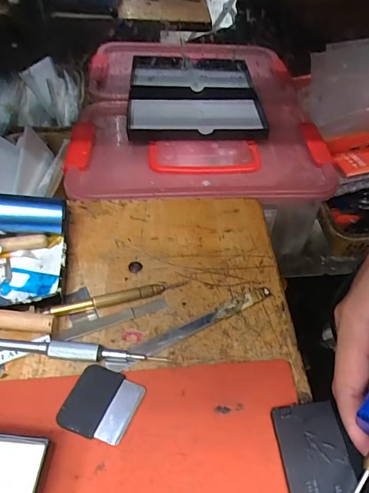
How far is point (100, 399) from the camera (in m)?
0.229
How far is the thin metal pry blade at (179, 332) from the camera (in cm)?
27.7
